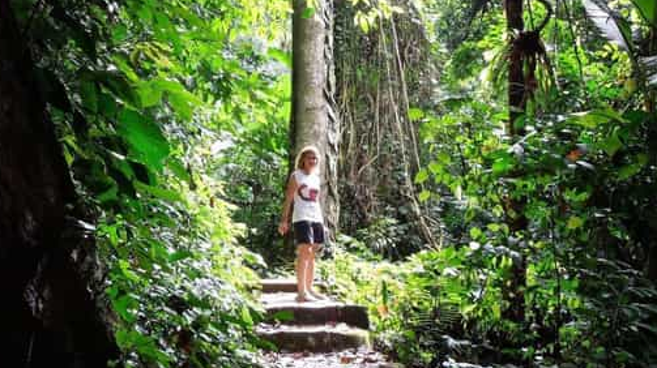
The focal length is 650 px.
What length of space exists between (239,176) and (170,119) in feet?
31.6

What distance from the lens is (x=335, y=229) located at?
401 inches

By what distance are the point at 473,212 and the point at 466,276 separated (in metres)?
0.54

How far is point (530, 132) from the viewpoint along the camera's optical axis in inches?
137

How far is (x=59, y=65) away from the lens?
87.6 inches

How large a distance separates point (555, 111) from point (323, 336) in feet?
10.5

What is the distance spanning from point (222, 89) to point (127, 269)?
2.90 feet

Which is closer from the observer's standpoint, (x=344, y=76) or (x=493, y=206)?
(x=493, y=206)

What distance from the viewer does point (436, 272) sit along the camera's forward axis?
5.35 m

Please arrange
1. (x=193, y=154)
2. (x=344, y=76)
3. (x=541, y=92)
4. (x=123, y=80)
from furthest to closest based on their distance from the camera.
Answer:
(x=344, y=76) > (x=193, y=154) > (x=541, y=92) > (x=123, y=80)

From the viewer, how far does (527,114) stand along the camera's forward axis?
3.53 m

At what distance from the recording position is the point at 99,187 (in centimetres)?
188

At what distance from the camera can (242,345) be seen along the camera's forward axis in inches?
136

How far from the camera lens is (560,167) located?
10.2 ft

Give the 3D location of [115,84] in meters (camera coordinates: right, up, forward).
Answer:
(-0.59, 0.28, 1.78)

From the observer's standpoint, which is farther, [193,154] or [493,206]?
[193,154]

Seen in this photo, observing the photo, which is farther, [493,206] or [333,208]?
[333,208]

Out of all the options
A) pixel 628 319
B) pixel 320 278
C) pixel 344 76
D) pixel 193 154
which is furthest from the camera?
pixel 344 76

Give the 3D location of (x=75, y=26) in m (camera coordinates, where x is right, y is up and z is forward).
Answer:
(-0.68, 0.42, 1.71)

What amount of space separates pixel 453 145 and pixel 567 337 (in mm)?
1321

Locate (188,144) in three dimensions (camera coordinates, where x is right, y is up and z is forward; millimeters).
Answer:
(-1012, 289, 4669)

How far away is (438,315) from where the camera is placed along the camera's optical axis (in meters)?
5.59

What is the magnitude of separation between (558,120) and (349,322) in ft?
13.3
